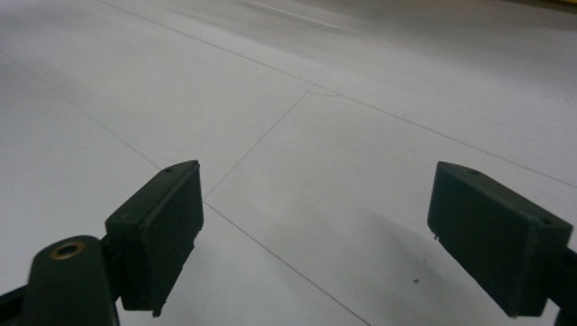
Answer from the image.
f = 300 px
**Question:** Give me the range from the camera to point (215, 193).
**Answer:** 143 mm.

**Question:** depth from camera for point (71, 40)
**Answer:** 244 mm.

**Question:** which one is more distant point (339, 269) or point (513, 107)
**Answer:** Point (513, 107).

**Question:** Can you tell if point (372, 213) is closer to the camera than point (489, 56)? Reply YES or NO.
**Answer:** YES.

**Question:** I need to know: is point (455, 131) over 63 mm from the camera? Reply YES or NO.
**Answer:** YES.

